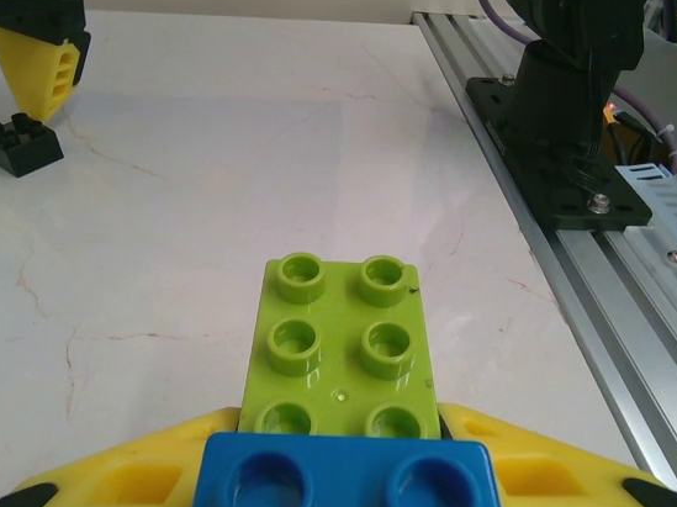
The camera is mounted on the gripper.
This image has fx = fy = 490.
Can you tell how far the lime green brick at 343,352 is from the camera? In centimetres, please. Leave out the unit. 8.2
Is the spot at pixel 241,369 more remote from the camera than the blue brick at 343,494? yes
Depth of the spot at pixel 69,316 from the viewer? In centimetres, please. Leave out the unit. 21.6
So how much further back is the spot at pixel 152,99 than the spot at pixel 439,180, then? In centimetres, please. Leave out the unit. 5.6
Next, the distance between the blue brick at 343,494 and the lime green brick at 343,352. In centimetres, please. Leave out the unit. 2.9
